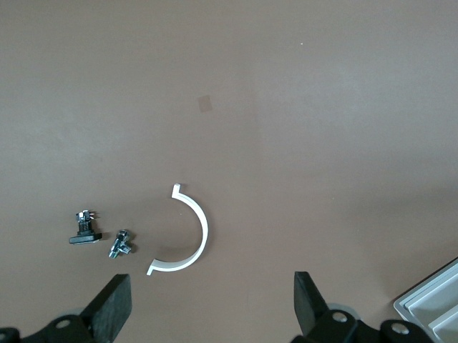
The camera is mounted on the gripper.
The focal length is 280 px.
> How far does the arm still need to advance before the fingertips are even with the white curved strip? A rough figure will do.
15 inches
